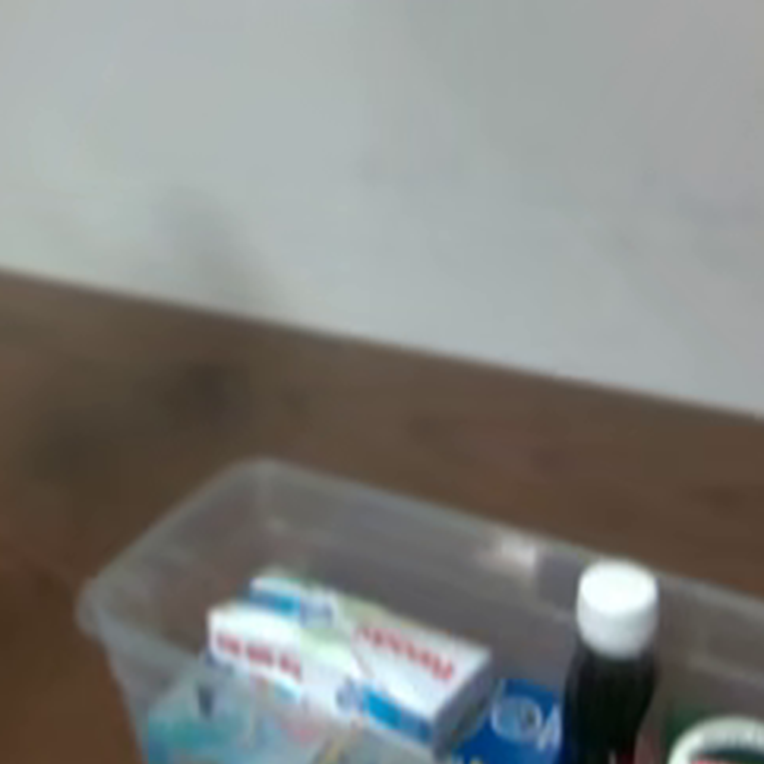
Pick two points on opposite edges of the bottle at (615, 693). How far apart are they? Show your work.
Physical size ≈ 3.3 cm
Edge pixels: (565, 687), (653, 699)
Size in the image = √((653 − 565)² + (699 − 687)²) = 89 px
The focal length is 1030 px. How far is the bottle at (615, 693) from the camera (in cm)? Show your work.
Depth = focal length × physical size ÷ size in the image = 1030 × 3.3 ÷ 89 = 38.2 cm
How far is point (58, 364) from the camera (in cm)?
84.8
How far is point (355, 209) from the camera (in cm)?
79.7
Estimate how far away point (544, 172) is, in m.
0.70
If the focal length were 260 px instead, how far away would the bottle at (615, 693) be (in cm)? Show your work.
Depth = focal length × physical size ÷ size in the image = 260 × 3.3 ÷ 89 = 9.6 cm
